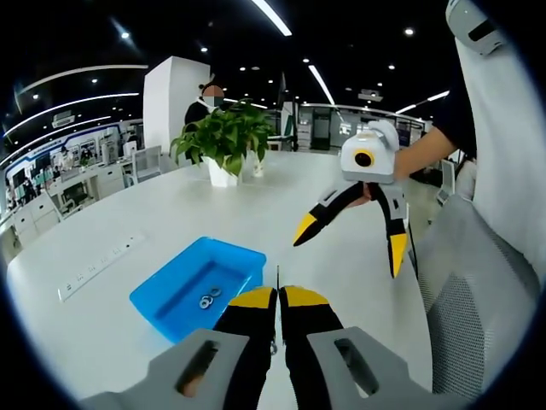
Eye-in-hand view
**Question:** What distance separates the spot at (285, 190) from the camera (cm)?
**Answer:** Approximately 65.2 cm.

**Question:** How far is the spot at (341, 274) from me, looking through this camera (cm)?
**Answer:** It's about 27.0 cm away.

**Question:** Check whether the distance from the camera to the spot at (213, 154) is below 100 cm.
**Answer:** Yes

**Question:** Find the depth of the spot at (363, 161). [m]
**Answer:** Looks like 0.204 m.

